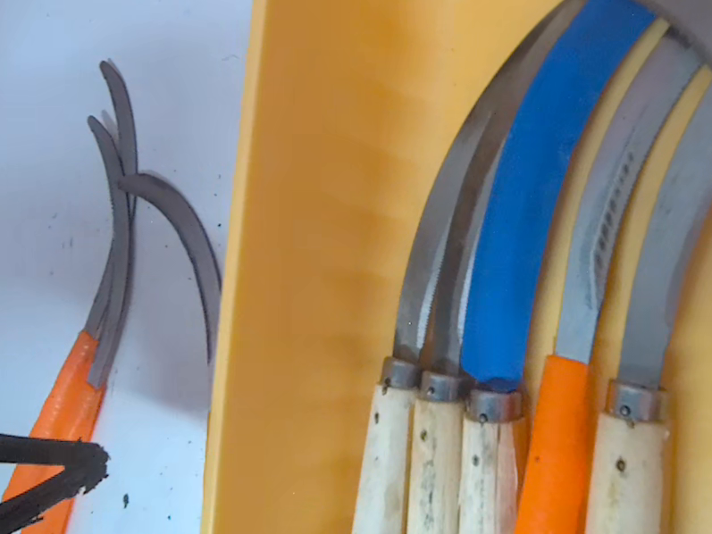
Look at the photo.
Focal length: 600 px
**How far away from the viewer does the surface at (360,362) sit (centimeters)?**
23.7 cm

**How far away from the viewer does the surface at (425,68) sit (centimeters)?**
23.2 cm

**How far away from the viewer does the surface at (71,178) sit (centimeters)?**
47.1 cm

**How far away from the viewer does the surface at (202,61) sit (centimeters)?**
36.4 cm

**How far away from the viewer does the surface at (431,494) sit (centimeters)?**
20.2 cm

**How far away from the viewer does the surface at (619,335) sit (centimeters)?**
17.5 cm

